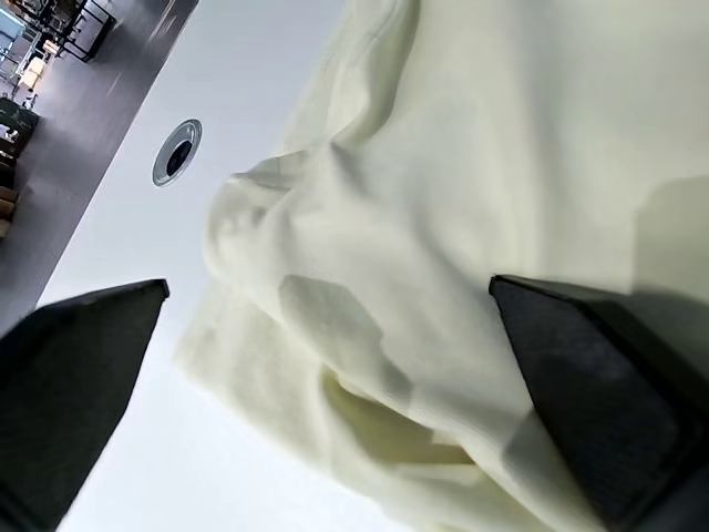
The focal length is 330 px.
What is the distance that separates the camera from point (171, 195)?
0.278 metres

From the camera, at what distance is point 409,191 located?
0.123m

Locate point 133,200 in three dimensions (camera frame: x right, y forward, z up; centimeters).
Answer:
(-20.9, 31.7, 7.7)

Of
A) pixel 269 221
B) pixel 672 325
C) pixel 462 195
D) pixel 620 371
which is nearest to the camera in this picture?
pixel 620 371

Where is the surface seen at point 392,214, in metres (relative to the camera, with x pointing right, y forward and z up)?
(0.014, 0.121, 0.024)

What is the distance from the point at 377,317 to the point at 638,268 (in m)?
0.071

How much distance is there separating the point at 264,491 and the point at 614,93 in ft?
0.579

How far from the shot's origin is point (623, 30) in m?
0.104

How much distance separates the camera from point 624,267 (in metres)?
0.085

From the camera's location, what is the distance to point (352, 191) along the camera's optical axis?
0.135m

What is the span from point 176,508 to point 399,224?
6.39 inches

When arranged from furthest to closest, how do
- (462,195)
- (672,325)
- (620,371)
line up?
(462,195)
(672,325)
(620,371)

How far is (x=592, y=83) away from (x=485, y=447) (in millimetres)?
111

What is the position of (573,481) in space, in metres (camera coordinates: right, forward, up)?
(0.046, 0.071, -0.043)

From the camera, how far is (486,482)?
8.0 centimetres

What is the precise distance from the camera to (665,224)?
8.3cm

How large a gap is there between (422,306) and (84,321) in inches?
3.30

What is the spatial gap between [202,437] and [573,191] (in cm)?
17.7

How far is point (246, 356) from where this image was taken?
150 millimetres

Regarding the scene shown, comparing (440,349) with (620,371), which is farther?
(440,349)

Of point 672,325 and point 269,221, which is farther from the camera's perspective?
point 269,221

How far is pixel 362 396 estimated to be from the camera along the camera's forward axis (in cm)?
10.7
